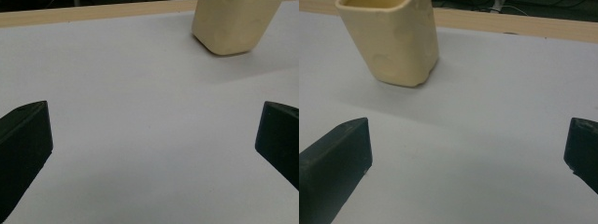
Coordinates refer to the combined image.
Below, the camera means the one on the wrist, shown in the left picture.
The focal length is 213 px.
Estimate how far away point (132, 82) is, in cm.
25.5
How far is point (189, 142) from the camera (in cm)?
20.6
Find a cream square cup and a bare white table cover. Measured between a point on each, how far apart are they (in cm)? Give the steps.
Cream square cup: pixel (232, 19), depth ~ 26.6 cm
Bare white table cover: pixel (128, 87), depth ~ 24.8 cm
Difference across the image ~ 15.6 cm
Depth difference = 26.6 - 24.8 = 1.8 cm
Total distance = sqrt(difference across the image**2 + depth difference**2) = sqrt(15.6**2 + 1.8**2) = 15.7 cm
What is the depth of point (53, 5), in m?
1.472
